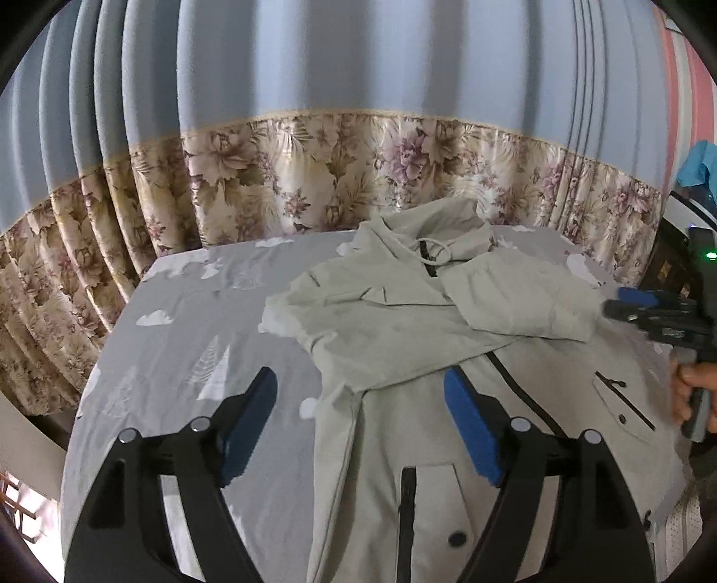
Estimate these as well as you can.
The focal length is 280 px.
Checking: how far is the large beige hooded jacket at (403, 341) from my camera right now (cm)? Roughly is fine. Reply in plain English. 31 cm, roughly.
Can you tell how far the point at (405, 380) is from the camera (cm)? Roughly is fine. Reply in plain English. Maybe 26 cm.
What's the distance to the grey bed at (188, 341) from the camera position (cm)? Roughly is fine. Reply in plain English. 32 cm from the camera.
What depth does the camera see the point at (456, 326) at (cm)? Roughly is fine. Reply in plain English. The point at (456, 326) sits about 33 cm away.
